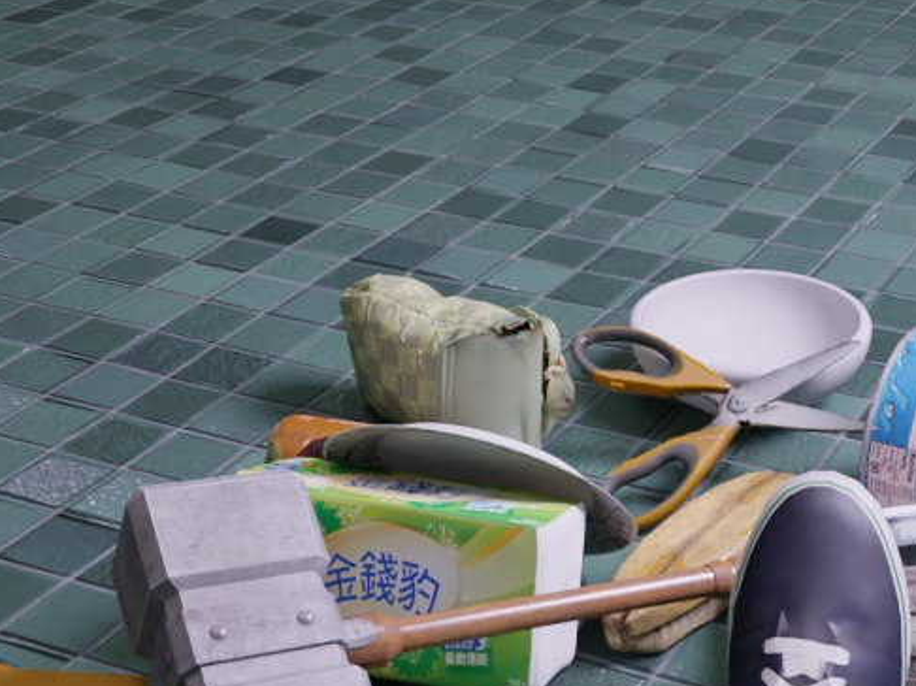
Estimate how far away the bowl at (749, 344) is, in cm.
126.9
